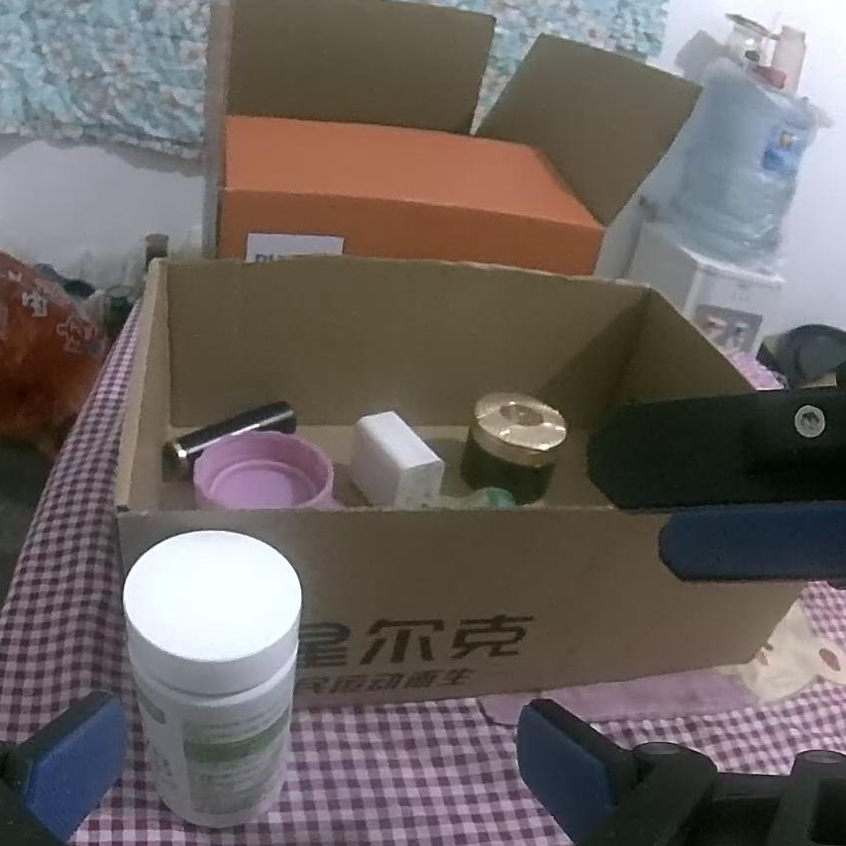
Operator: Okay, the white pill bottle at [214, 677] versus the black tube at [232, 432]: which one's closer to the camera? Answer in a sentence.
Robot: Comparing the white pill bottle at [214, 677] and the black tube at [232, 432], the smaller distance from the camera belongs to the white pill bottle.
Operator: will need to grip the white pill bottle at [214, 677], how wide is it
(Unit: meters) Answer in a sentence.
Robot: The white pill bottle at [214, 677] measures 0.047 m across.
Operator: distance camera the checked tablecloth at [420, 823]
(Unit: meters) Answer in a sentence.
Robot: The checked tablecloth at [420, 823] is at a depth of 0.266 m.
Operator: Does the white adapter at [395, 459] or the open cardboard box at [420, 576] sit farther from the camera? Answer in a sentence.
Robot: For the white adapter at [395, 459] versus the open cardboard box at [420, 576], the deeper object is the white adapter.
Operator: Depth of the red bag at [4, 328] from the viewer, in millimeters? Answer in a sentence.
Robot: The depth of the red bag at [4, 328] is 936 mm.
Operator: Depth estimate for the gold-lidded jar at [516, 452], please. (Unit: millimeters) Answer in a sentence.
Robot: From the viewpoint of this photo, the gold-lidded jar at [516, 452] is 390 mm away.
